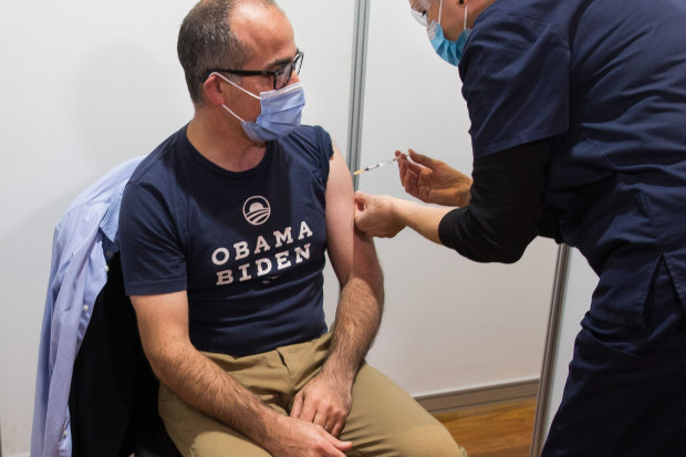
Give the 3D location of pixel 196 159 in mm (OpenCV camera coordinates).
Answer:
(-321, -150, 1501)

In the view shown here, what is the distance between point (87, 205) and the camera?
1.51 metres

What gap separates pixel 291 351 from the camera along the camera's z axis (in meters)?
1.59

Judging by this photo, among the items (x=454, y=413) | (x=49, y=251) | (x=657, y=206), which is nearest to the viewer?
(x=657, y=206)

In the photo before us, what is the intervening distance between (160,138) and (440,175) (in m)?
0.83

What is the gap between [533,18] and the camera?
1.06m

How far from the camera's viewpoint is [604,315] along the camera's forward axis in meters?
1.14

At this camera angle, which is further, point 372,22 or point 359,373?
point 372,22

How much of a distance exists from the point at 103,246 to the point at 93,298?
0.12 meters

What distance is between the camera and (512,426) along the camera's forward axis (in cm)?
260

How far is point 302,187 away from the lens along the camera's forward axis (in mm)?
1613

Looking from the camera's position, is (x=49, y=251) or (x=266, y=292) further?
(x=49, y=251)

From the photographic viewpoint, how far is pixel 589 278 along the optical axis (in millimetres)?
2012

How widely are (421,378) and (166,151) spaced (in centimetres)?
146

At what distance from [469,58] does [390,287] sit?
1.38m

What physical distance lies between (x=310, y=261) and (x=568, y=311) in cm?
92

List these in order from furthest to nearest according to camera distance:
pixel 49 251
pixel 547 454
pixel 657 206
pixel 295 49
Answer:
pixel 49 251 > pixel 295 49 > pixel 547 454 > pixel 657 206

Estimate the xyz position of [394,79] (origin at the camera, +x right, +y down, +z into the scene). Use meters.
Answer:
(0.16, -0.48, 2.18)

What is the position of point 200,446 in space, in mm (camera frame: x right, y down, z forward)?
(-291, 446, 1405)

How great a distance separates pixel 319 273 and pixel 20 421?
110 cm

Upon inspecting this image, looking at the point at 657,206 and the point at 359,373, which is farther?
the point at 359,373

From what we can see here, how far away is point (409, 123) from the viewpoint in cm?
225

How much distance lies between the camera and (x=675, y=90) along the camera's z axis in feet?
3.49
